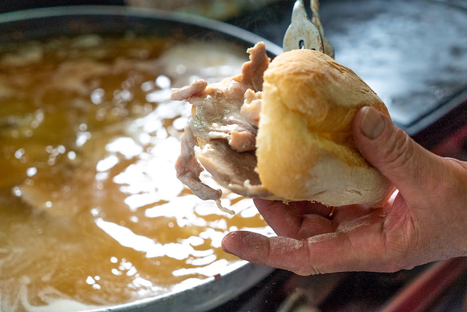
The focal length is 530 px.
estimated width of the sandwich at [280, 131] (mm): 105
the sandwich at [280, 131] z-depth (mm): 260
